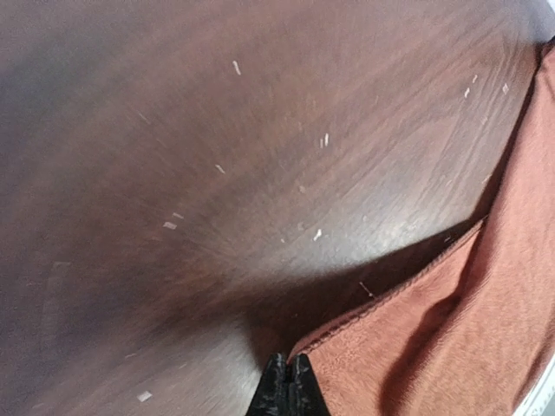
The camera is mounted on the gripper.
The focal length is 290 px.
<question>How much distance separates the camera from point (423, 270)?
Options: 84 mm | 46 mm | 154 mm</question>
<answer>154 mm</answer>
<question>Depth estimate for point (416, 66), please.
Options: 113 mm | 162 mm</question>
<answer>162 mm</answer>
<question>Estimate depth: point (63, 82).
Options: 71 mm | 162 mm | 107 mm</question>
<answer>107 mm</answer>
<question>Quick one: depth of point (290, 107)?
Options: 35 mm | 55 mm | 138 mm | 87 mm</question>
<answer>138 mm</answer>
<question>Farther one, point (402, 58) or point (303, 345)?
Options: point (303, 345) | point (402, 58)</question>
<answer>point (402, 58)</answer>
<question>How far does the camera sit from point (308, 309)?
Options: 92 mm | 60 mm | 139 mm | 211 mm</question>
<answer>139 mm</answer>
